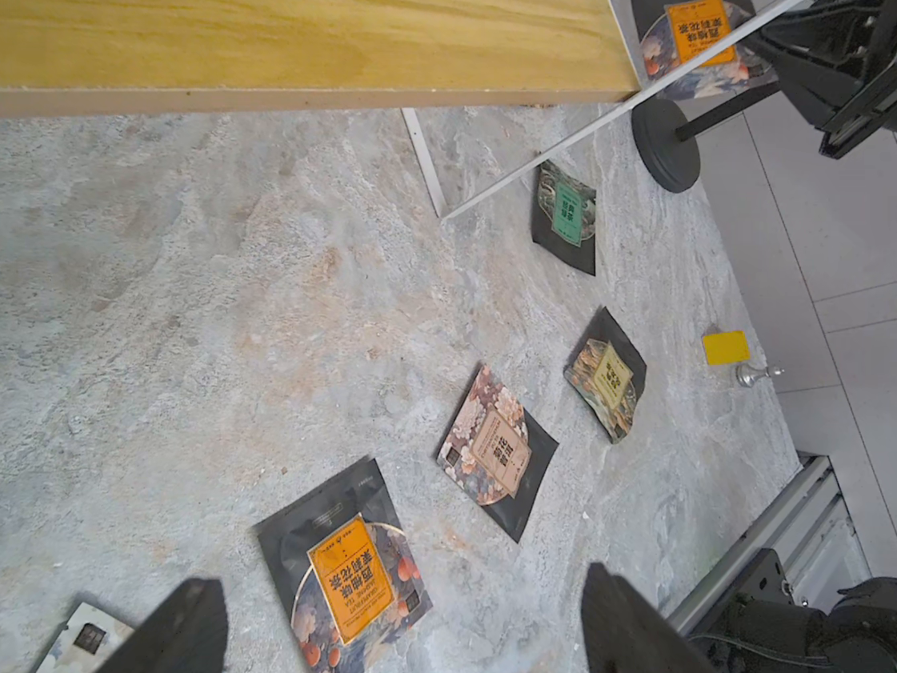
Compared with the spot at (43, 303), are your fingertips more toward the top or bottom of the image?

bottom

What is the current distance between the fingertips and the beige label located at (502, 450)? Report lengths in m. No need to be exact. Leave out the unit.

0.29

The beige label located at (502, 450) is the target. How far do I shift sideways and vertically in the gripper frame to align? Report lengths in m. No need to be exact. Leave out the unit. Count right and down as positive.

[0.07, 0.17]

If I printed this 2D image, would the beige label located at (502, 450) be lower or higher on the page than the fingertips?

higher

